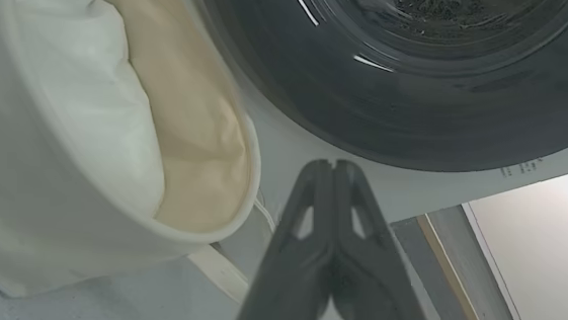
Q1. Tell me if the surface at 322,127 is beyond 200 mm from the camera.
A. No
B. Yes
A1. B. Yes

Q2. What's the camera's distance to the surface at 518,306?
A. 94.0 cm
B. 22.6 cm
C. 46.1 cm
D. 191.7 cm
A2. D. 191.7 cm

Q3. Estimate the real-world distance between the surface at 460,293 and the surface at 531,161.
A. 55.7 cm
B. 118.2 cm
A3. B. 118.2 cm

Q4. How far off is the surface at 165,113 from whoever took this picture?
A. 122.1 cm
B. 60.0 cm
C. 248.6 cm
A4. B. 60.0 cm

